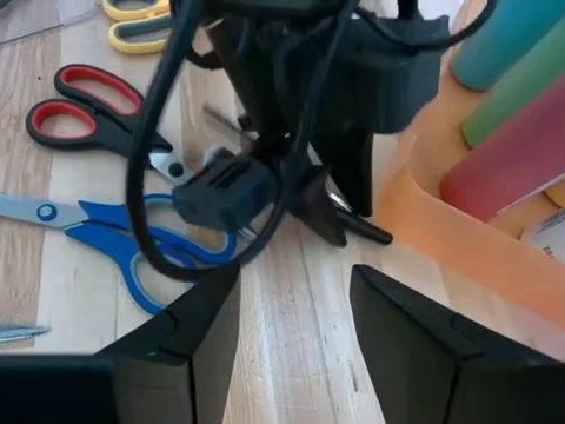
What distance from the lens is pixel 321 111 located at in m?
0.20

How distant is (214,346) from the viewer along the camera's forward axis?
73 millimetres

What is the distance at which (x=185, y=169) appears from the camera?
26.5 centimetres

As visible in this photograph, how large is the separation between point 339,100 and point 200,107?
144 millimetres

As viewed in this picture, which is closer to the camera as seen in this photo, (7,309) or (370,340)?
(370,340)

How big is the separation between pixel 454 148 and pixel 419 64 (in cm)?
18.8

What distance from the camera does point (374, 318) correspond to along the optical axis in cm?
8.7

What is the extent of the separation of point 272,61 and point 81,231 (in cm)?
15.2

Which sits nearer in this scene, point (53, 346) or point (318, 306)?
point (53, 346)

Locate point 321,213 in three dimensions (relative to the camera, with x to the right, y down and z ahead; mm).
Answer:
(24, 1, 238)

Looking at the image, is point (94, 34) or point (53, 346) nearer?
point (53, 346)

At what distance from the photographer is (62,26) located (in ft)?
0.99

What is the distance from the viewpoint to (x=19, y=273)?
218mm

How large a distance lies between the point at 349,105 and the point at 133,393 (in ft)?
0.56

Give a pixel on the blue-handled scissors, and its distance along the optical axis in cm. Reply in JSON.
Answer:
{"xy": [110, 230], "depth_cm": 23.2}

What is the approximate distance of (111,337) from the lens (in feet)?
0.70

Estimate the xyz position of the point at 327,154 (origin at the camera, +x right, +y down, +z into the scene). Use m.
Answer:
(0.031, -0.039, 0.265)

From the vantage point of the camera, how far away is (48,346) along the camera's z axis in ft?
0.67
